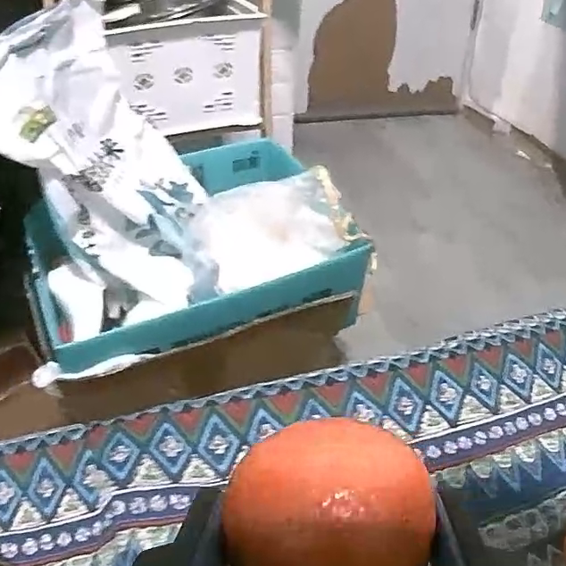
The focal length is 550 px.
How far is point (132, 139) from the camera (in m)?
0.565
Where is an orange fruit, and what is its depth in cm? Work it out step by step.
Location: (330, 504)
Edge pixels: (221, 525), (435, 525)
Span in the image = 435 - 221 = 214 px
Real span ≈ 4.2 cm
Distance from the camera = focal length * real span / span in the image = 550 * 4.2 / 214 = 10.8 cm
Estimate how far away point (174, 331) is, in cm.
50.7
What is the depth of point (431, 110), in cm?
176.1
